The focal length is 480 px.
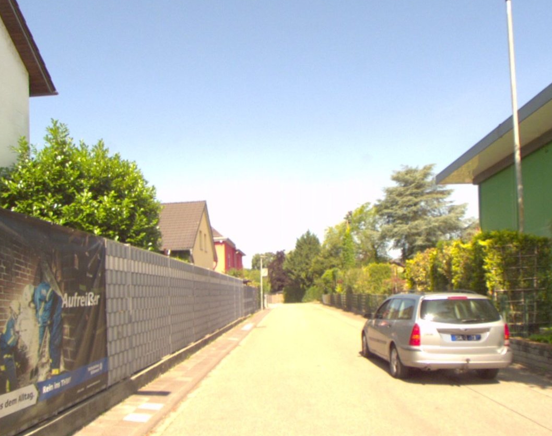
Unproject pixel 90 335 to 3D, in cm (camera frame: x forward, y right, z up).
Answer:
(567, -236, -147)

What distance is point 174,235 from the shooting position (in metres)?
27.7

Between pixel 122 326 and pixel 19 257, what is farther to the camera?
pixel 122 326

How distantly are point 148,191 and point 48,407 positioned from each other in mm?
9820

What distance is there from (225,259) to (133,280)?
34.6 meters

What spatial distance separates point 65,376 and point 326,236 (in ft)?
227

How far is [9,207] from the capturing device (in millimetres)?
10637

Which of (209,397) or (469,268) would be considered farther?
(469,268)

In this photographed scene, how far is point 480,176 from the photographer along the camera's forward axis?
18.7 m

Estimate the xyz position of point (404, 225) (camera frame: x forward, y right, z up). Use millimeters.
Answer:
(62773, 16035, -1356)

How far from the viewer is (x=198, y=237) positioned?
2909 cm

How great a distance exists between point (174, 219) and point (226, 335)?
44.3 feet

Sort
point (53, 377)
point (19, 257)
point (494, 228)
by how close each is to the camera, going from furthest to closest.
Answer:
point (494, 228) > point (53, 377) > point (19, 257)

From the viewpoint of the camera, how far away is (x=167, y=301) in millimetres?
9530

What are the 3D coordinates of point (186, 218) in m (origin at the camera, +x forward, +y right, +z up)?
(29.57, -5.72, -0.14)

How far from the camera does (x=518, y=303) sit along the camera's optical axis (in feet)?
35.2

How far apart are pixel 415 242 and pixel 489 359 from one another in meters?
55.2

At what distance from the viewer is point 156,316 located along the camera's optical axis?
8.62 meters

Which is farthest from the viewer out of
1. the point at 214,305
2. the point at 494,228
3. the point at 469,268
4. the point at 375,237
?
the point at 375,237

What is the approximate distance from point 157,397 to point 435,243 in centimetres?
6063

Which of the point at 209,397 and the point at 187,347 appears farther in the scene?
the point at 187,347

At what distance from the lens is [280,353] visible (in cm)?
1411

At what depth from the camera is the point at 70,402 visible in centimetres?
494
